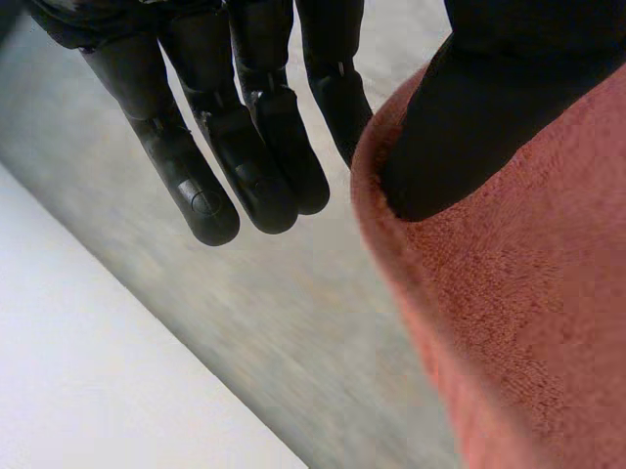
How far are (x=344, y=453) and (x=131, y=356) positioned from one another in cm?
36.3

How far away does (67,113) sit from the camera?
941 millimetres

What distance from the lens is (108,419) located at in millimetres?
478

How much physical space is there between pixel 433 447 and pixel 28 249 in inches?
30.86

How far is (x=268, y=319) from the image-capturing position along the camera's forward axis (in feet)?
2.124

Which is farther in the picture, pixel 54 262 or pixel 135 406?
pixel 54 262

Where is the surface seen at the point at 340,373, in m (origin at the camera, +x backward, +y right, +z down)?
(-0.587, 0.041, 0.208)

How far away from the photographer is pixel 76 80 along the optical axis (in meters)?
0.954

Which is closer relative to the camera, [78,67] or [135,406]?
[135,406]

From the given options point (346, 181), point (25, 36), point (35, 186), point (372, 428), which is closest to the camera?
point (372, 428)

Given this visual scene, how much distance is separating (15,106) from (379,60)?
3.203 ft

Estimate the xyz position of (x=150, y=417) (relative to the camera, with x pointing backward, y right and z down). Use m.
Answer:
(-0.512, -0.220, 0.242)

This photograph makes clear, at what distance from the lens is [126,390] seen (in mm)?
538

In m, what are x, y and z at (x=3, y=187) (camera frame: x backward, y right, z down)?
(-0.896, -0.731, -0.120)

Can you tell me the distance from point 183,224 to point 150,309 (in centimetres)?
17.5

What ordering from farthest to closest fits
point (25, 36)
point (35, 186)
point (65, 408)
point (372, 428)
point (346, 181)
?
point (25, 36), point (35, 186), point (346, 181), point (372, 428), point (65, 408)

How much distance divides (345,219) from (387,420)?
1.022 ft

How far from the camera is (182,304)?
71.2 cm

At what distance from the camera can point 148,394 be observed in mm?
549

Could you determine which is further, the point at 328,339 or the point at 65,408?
the point at 328,339

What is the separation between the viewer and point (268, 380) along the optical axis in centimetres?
62.4

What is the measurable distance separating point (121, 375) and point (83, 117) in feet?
2.194

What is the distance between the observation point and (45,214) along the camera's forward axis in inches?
34.45
